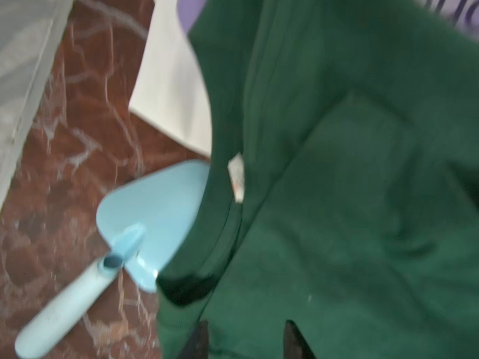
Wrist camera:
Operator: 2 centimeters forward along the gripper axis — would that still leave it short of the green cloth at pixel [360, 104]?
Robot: Yes
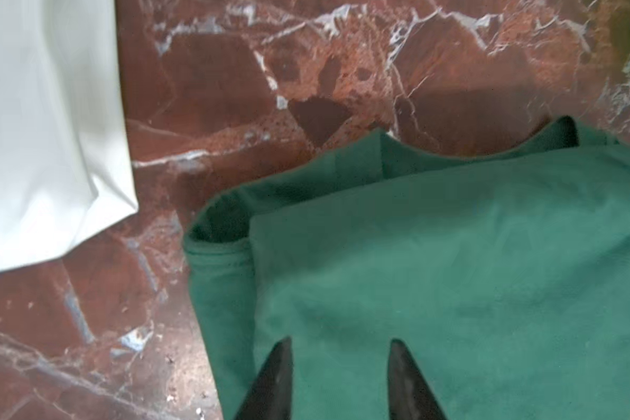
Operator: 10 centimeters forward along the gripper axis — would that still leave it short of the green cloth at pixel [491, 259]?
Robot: No
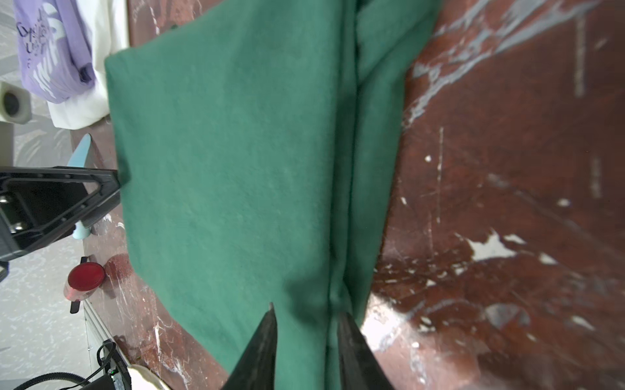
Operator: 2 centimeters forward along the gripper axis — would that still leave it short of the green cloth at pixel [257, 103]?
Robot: Yes
